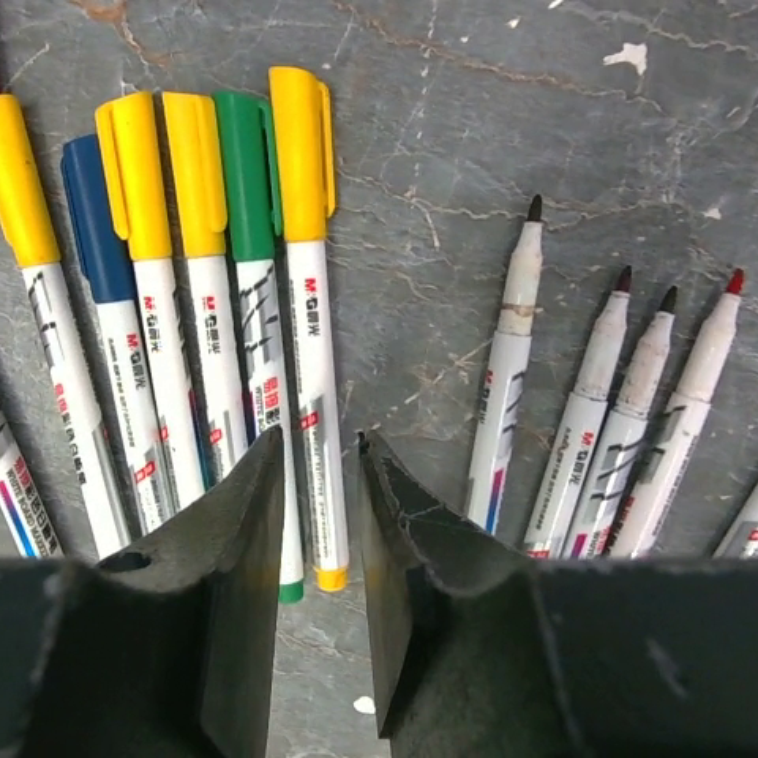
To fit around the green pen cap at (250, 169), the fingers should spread 1.3 centimeters.
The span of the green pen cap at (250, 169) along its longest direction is 4.0 centimeters.
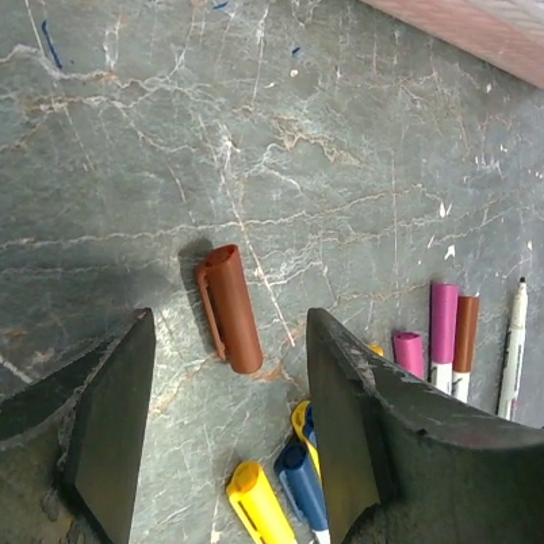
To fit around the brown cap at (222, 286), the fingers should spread 1.4 centimeters.
